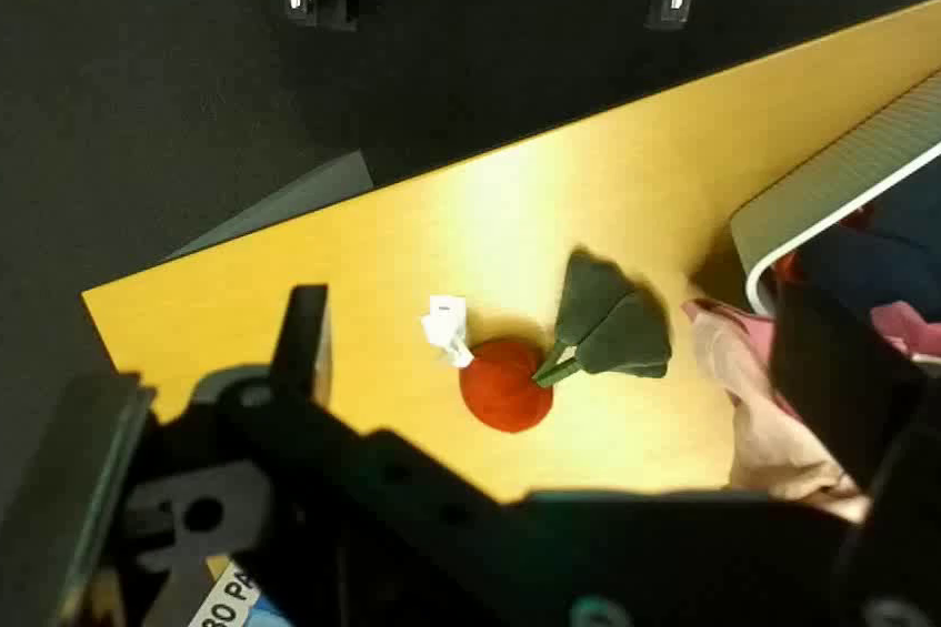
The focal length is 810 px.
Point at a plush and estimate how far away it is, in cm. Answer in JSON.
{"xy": [507, 388], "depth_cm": 72.0}
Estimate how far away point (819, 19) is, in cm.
129.1
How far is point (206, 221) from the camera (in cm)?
165.5
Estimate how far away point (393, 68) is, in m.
1.468
